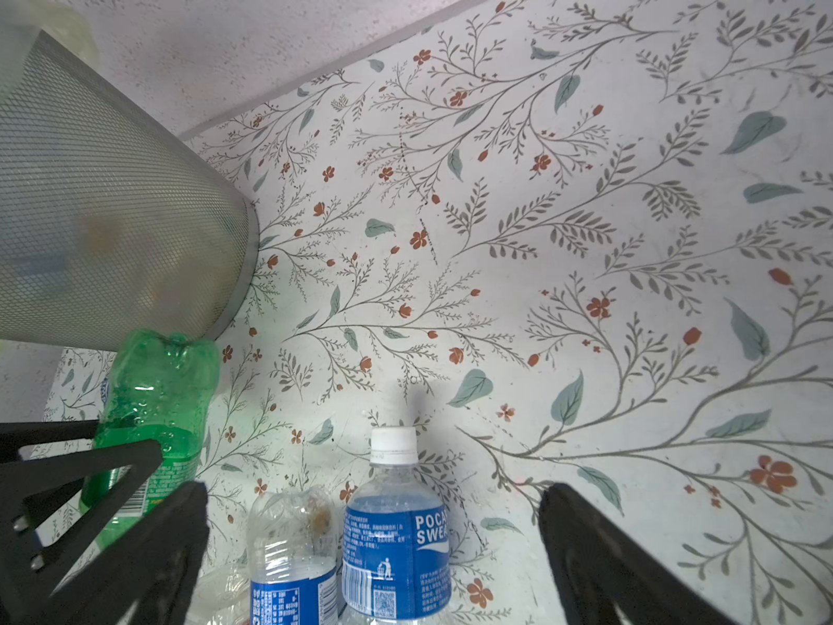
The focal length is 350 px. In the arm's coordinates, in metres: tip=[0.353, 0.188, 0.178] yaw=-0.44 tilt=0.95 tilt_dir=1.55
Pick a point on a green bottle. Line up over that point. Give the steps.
Green bottle: pixel (163, 374)
Spot straight below the gripper: (501, 475)
Error right in the image: about -0.179 m
Error up in the image: about 0.056 m
Image right, in the arm's axes = (cos(yaw), sin(yaw)) = (cos(-0.44), sin(-0.44)) = (0.905, -0.426)
Image up, in the arm's axes = (-sin(yaw), cos(yaw)) = (0.426, 0.905)
Move = error right * image right + error up * image up = -0.179 * (0.905, -0.426) + 0.056 * (0.426, 0.905) = (-0.138, 0.127) m
Goal = tip + move = (0.353, 0.188) + (-0.138, 0.127) = (0.215, 0.315) m
Length of the move = sqrt((-0.138)^2 + 0.127^2) = 0.188 m
Lined up already (within 0.02 m)? 0.188 >= 0.02, so no
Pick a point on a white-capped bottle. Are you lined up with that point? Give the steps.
White-capped bottle: pixel (395, 548)
Spot straight below the gripper: (501, 475)
Error right in the image: about -0.048 m
Error up in the image: about -0.032 m
Image right, in the arm's axes = (cos(yaw), sin(yaw)) = (cos(-0.44), sin(-0.44)) = (0.905, -0.426)
Image up, in the arm's axes = (-sin(yaw), cos(yaw)) = (0.426, 0.905)
Move = error right * image right + error up * image up = -0.048 * (0.905, -0.426) + (-0.032) * (0.426, 0.905) = (-0.057, -0.009) m
Goal = tip + move = (0.353, 0.188) + (-0.057, -0.009) = (0.296, 0.179) m
Length of the move = sqrt((-0.057)^2 + (-0.009)^2) = 0.058 m
Lined up (within 0.02 m)? 0.058 >= 0.02, so no
